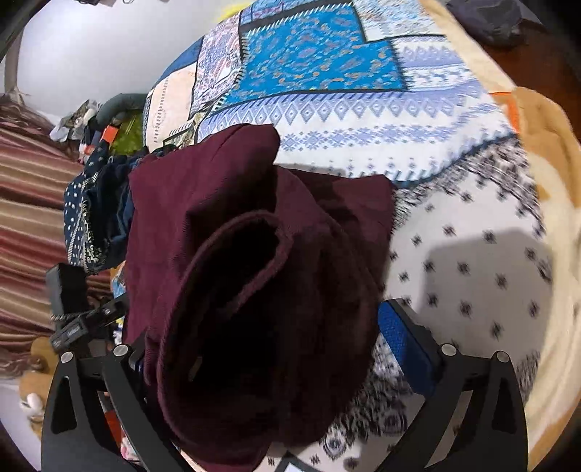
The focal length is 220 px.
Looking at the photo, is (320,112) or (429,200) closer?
(429,200)

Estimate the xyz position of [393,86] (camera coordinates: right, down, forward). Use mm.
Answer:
(117, -163, 173)

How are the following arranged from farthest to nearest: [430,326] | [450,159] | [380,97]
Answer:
1. [380,97]
2. [450,159]
3. [430,326]

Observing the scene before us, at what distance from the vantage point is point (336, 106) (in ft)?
0.63

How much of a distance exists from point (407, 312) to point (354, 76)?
0.822ft

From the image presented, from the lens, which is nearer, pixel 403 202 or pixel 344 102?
pixel 403 202

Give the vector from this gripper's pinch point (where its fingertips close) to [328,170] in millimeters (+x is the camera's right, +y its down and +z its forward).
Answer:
(39, -98, 56)

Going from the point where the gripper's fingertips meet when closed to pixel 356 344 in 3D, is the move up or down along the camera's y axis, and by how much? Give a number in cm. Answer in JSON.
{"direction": "down", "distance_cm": 2.0}

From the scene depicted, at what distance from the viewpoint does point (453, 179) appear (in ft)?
0.35

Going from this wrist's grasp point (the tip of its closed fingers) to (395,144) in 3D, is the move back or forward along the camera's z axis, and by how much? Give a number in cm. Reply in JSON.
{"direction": "forward", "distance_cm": 2.8}

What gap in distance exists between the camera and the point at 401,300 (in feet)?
0.36

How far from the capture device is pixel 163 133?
44.1 centimetres

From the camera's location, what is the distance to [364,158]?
17.1cm

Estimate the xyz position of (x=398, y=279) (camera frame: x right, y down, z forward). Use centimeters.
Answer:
(7.0, 2.4, 12.0)

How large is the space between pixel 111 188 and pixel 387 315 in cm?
43.9

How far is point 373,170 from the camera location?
0.541ft

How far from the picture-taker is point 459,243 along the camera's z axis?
90 millimetres

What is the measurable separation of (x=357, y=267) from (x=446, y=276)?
0.05 metres

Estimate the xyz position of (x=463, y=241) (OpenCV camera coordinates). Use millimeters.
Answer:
(94, 1, 89)

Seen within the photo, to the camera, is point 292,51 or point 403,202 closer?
point 403,202

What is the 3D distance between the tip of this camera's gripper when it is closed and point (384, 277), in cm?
6.6

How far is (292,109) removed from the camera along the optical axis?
21.0cm

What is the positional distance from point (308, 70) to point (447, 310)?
12.35 inches

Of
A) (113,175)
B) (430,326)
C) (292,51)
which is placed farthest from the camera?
(113,175)

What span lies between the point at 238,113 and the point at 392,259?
0.23 m

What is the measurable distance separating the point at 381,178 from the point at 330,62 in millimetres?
204

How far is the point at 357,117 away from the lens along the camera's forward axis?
18.1cm
